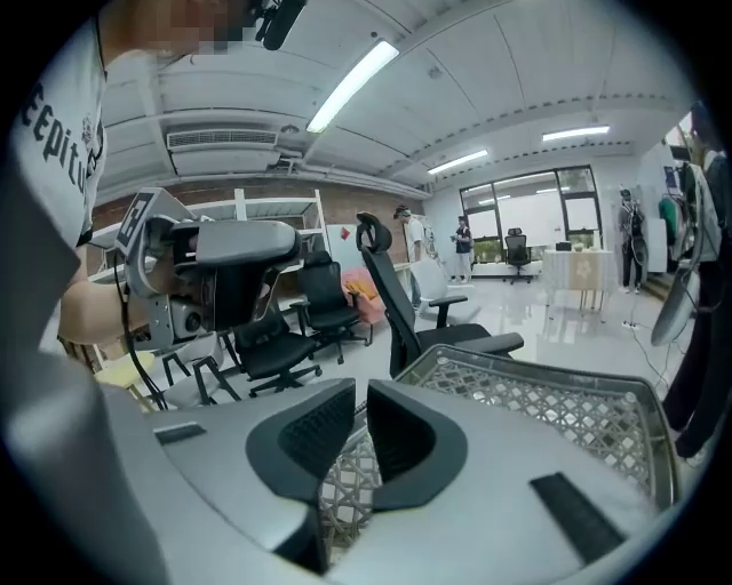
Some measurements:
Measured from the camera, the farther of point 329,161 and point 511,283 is point 511,283.
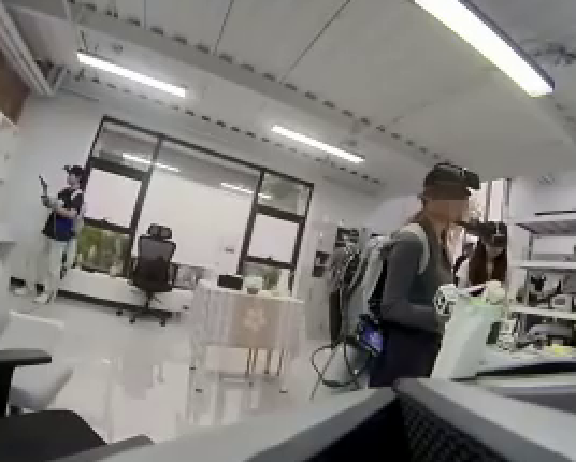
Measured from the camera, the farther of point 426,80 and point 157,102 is point 157,102.
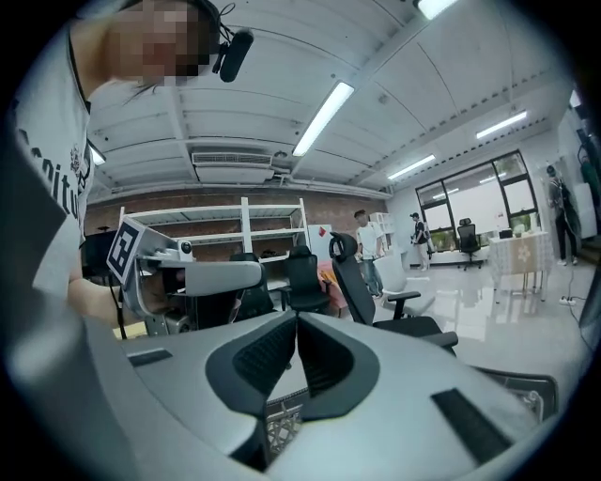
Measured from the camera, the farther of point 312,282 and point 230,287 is point 312,282.
